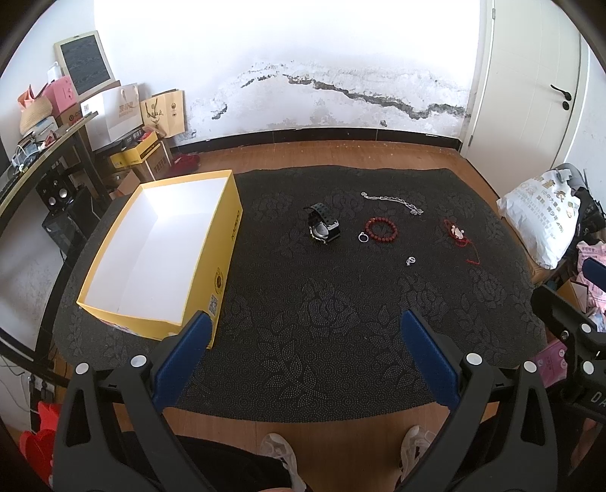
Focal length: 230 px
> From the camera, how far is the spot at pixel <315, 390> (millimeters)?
About 269 mm from the camera.
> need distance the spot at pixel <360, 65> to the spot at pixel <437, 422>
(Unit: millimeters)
About 1948 mm.
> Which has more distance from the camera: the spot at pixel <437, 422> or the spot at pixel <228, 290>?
The spot at pixel <437, 422> is further.
